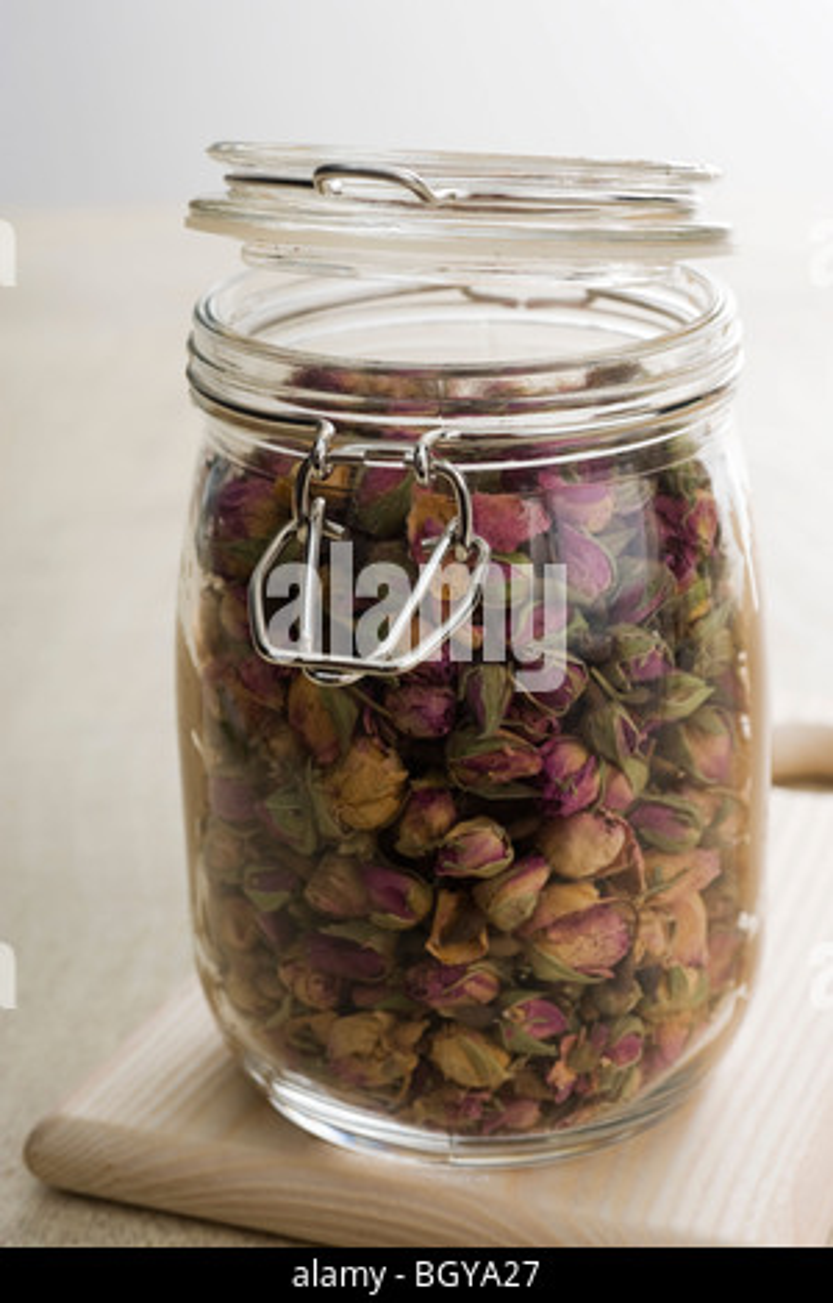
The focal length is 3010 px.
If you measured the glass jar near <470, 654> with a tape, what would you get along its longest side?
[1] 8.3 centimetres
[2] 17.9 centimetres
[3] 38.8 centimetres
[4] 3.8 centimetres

2

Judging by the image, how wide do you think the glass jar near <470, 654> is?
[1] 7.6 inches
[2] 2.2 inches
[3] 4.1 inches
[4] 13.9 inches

3

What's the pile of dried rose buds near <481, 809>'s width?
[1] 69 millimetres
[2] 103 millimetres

2

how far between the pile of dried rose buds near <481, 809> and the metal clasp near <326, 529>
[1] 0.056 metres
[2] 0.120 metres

1

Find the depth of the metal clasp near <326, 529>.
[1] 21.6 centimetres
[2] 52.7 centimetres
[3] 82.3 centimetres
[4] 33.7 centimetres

2

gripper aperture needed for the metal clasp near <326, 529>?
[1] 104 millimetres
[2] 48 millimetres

2

